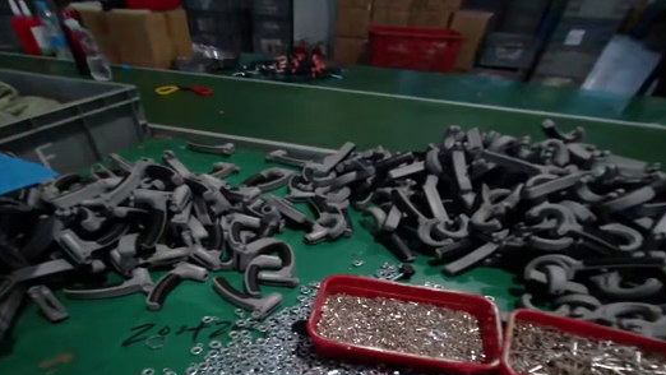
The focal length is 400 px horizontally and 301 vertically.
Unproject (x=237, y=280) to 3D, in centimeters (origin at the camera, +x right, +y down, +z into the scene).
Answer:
(-12.9, 16.3, 51.0)

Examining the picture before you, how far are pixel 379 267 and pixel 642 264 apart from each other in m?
0.325

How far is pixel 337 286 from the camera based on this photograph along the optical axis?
44.4 centimetres

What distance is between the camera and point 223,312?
0.455m

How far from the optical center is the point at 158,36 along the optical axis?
66.40 inches

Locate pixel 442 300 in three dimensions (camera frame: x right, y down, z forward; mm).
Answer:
(128, 169, 434)

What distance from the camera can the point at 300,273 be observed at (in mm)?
559

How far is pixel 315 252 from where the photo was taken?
0.619 meters

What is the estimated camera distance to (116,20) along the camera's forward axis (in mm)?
1598

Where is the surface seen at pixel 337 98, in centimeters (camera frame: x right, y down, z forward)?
(1.7, -49.3, 209.6)

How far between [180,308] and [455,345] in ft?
1.105

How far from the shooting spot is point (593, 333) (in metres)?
0.399

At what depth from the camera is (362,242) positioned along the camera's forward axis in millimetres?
647

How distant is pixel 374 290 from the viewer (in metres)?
0.441
